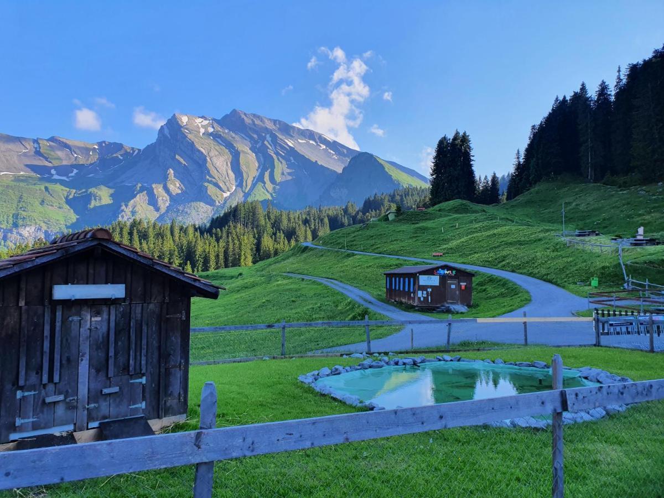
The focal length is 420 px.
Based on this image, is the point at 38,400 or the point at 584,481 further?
the point at 38,400

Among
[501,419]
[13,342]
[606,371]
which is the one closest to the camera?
[501,419]

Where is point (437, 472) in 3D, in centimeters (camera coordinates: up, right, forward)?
(-307, 145, 578)

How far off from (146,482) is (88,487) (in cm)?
73

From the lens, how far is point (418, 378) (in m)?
13.4

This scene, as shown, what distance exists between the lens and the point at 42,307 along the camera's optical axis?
685 centimetres

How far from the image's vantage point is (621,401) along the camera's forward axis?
429cm

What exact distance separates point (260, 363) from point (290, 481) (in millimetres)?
9284

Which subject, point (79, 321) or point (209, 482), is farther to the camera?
point (79, 321)

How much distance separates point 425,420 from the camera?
3521 millimetres

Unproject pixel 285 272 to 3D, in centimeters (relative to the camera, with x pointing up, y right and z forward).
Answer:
(-403, -801, 7206)

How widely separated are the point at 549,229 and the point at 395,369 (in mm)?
59510

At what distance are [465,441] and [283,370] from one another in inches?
285

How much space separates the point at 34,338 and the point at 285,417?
4.60m

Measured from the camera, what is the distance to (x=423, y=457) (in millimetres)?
6246

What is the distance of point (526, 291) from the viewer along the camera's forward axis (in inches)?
1417

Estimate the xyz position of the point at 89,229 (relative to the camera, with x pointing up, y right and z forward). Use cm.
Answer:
(38, -463, 804)

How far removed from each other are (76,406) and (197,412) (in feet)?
7.98

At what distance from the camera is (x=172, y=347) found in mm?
8109

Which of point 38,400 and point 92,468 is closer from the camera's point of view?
point 92,468

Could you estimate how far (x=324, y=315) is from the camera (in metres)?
34.7

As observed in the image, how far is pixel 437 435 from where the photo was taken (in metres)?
7.27

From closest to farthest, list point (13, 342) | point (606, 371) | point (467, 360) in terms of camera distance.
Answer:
1. point (13, 342)
2. point (606, 371)
3. point (467, 360)
